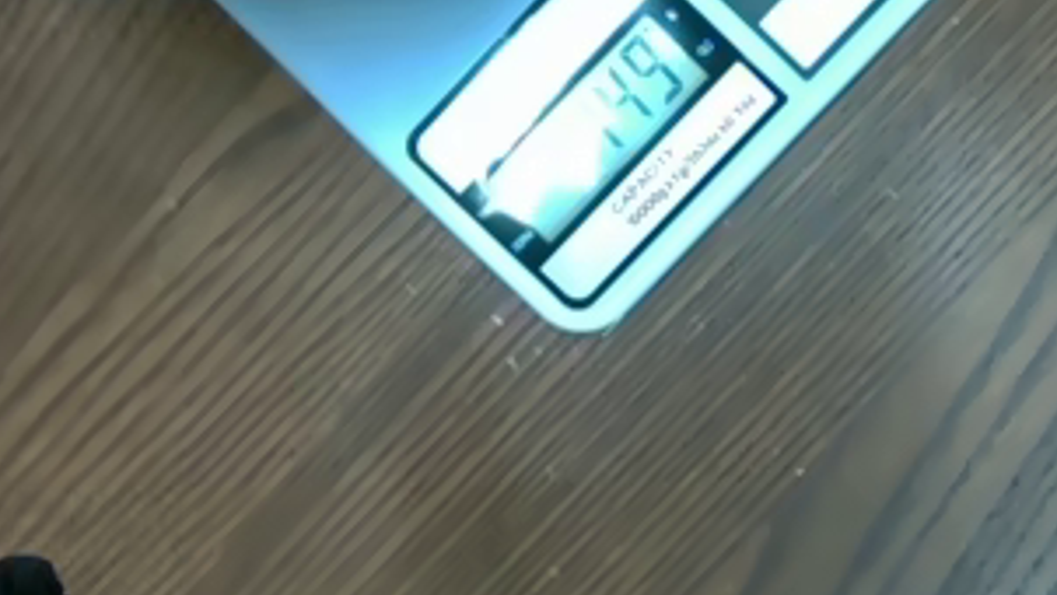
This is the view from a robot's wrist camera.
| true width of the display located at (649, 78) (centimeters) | 2.0 |
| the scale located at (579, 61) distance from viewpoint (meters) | 0.255 |
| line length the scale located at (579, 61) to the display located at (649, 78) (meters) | 0.016 |
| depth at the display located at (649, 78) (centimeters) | 25.4 |
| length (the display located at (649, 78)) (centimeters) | 5.3 |
